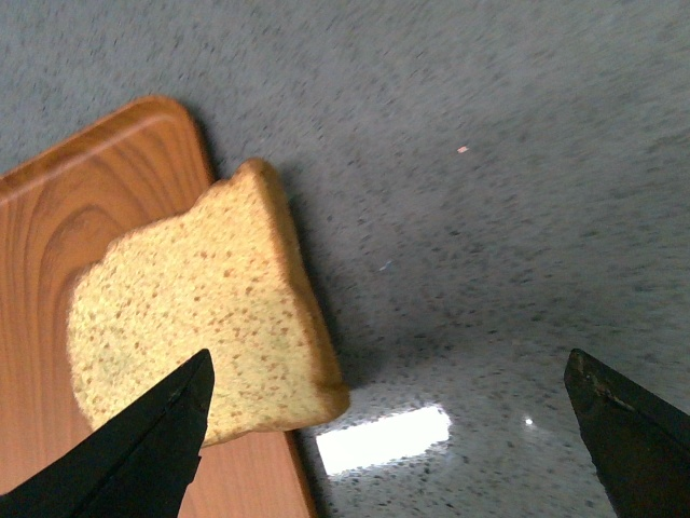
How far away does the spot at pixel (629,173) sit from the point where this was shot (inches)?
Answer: Approximately 6.8 inches.
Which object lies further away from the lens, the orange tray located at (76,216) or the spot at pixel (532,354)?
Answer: The orange tray located at (76,216).
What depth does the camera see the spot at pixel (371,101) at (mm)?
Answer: Approximately 209 millimetres.
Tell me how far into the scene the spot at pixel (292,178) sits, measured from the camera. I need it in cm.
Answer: Approximately 21.6 centimetres.
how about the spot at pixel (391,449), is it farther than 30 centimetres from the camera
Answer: No.
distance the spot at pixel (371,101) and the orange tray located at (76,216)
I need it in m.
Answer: Approximately 0.182 metres.
